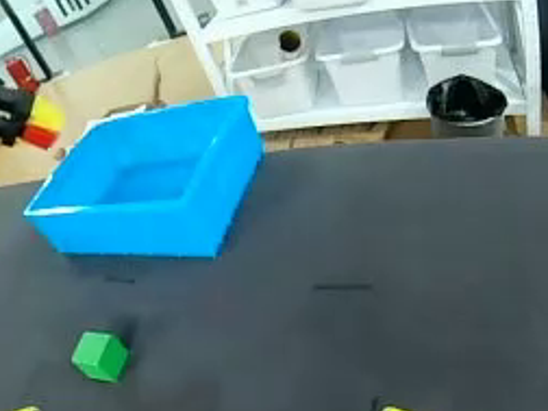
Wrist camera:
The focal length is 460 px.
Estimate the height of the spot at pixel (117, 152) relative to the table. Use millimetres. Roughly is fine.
Its height is 28 mm.
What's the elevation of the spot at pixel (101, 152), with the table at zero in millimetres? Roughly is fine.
It's 42 mm up.
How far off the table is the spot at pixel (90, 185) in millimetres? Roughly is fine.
It's 24 mm up.
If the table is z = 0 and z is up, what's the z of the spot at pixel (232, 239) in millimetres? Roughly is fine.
Its height is 0 mm.
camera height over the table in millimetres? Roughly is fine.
The camera is at 273 mm.
